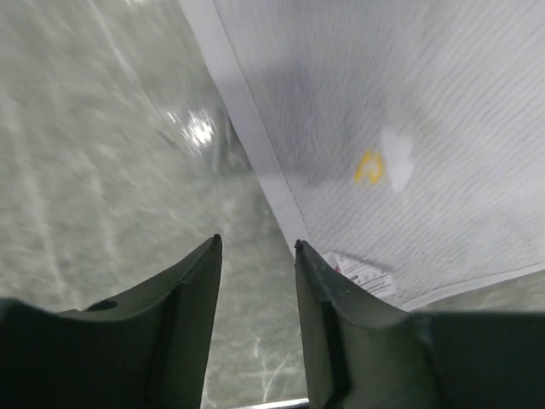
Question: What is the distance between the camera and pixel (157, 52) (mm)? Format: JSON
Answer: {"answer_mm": 142}

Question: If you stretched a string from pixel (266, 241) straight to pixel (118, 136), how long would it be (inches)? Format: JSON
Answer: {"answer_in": 3.9}

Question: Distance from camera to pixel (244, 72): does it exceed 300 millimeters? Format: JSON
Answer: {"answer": false}

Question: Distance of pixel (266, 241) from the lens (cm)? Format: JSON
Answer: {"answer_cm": 20.3}

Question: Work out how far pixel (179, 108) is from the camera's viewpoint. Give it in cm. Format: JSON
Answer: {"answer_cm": 15.6}

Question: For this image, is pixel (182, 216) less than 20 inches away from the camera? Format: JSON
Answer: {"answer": true}

